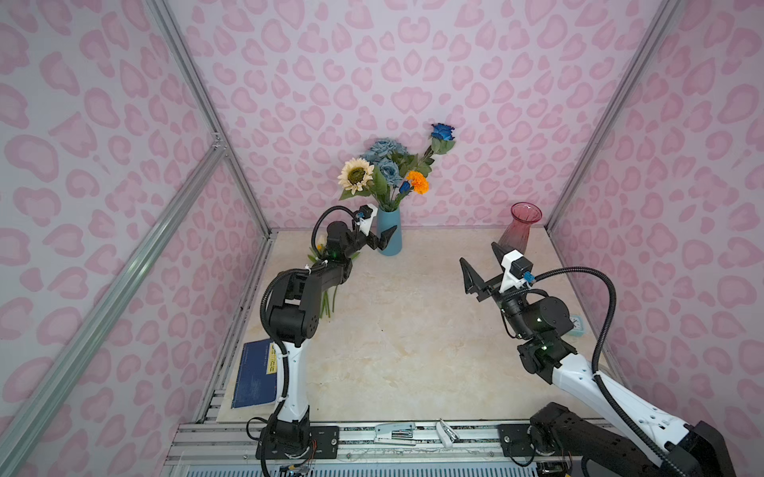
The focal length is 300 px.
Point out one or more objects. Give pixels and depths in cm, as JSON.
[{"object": "aluminium base rail", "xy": [455, 450], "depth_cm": 73.9}]
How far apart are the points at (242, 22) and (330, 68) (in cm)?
22.3
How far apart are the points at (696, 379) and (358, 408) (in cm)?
81.7
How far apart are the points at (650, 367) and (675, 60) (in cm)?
78.9
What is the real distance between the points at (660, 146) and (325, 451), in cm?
114.8
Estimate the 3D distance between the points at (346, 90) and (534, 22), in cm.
51.6
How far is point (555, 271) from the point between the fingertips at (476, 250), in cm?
18.2
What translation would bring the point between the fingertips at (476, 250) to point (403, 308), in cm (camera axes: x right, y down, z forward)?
-15.6, 19.1, 32.1
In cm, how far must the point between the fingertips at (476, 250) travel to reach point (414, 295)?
40.8
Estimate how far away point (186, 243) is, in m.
0.814
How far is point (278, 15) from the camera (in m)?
0.730
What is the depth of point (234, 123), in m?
0.916
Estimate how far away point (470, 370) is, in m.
0.873
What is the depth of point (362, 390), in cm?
83.5
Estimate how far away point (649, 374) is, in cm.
82.3
